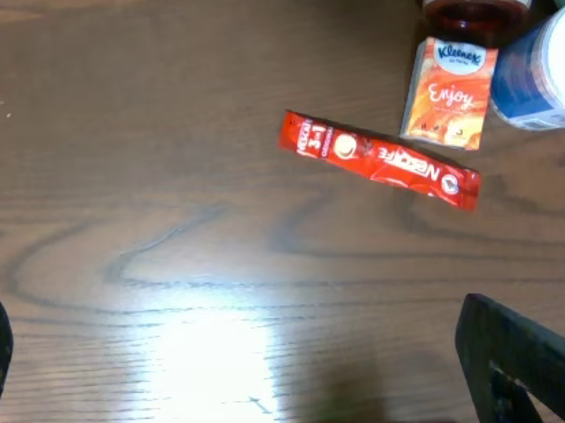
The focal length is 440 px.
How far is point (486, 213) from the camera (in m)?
0.339
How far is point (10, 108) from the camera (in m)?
0.380
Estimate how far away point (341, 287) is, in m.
0.350
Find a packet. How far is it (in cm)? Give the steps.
Location: (449, 90)
Opposite edges: (438, 143), (459, 43)
Size in pixels = sqrt((459 - 438)^2 + (143 - 43)^2) = 102 px
Actual size: about 7.2 cm
Distance = focal length * actual size / size in pixels = 440 * 7.2 / 102 = 31.1 cm
